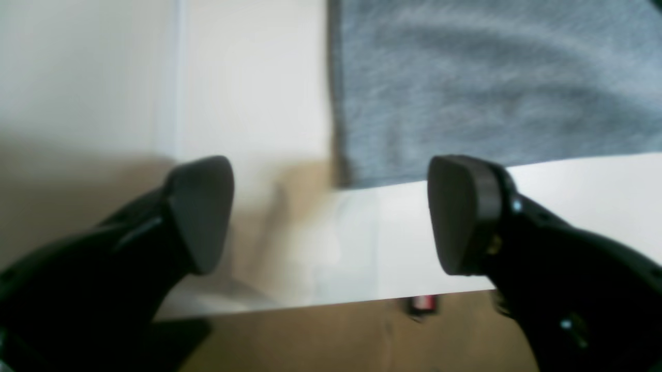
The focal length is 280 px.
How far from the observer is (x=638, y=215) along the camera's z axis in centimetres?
17.6

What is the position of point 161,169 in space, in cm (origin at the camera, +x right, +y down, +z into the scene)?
(-10.0, -1.1, 16.0)

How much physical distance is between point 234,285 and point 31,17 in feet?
0.61

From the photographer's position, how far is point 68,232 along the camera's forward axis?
0.537ft

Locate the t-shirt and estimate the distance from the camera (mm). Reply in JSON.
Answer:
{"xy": [491, 88], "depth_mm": 165}

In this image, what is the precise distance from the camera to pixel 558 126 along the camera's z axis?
0.17 meters

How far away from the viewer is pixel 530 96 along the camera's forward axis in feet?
0.55

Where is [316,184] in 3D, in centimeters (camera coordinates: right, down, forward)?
(-1.2, -0.3, 16.4)

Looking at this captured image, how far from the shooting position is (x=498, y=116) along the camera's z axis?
0.17 m

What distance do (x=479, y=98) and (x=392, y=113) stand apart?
5.3 centimetres

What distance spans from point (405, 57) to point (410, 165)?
61mm

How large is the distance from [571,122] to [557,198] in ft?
0.15

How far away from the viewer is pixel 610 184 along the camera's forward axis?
0.566ft

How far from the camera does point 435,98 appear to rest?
163 mm

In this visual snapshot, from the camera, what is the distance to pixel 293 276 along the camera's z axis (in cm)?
17.3
